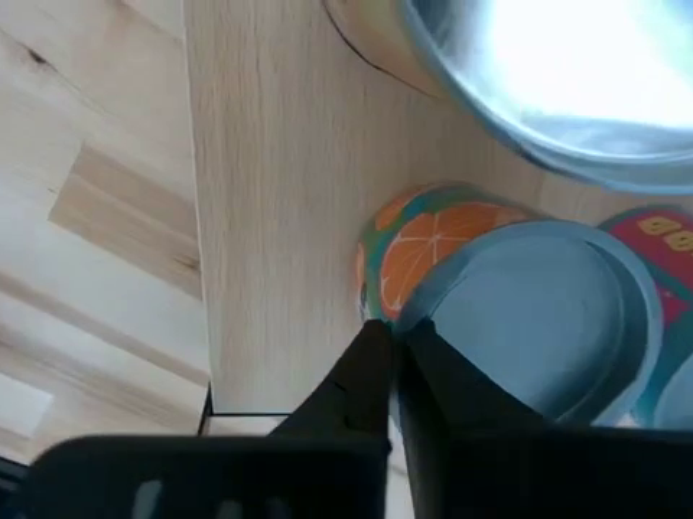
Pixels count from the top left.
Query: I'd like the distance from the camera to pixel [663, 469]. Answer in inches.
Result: approx. 1.4 in
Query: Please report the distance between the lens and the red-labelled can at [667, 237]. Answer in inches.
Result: approx. 5.9 in
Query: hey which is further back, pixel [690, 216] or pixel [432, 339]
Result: pixel [690, 216]
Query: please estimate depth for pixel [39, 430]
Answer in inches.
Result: approx. 9.4 in
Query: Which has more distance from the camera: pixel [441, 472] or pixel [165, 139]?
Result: pixel [165, 139]
